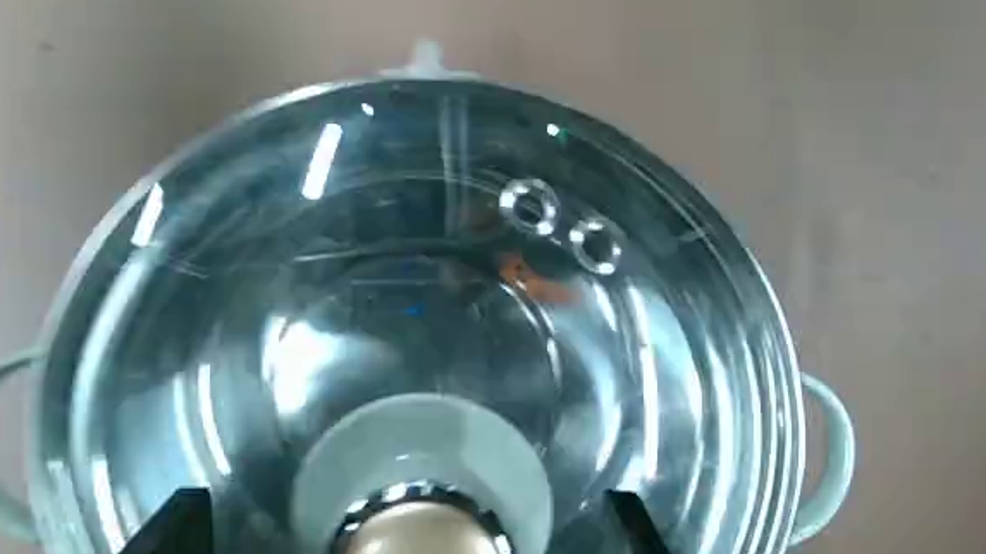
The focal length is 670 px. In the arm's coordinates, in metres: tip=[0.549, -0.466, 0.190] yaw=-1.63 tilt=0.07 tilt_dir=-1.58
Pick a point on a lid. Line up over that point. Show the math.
Lid: at (453, 253)
Where the gripper would land: (411, 501)
Gap right in the picture ≈ 0.018 m
Gap up in the picture ≈ 0.048 m
Picture right, in the arm's axes = (cos(yaw), sin(yaw)) = (cos(-1.63), sin(-1.63)) = (-0.059, -0.998)
Picture up, in the arm's axes = (-sin(yaw), cos(yaw)) = (0.998, -0.059)
Move = gap right * picture right + gap up * picture up = 0.018 * (-0.059, -0.998) + 0.048 * (0.998, -0.059) = (0.047, -0.021) m
New position = tip + move = (0.549, -0.466) + (0.047, -0.021) = (0.596, -0.487) m
Distance to move = sqrt(0.047^2 + (-0.021)^2) = 0.051 m
Lined up before the move (within 0.02 m)? 0.051 >= 0.02, so no
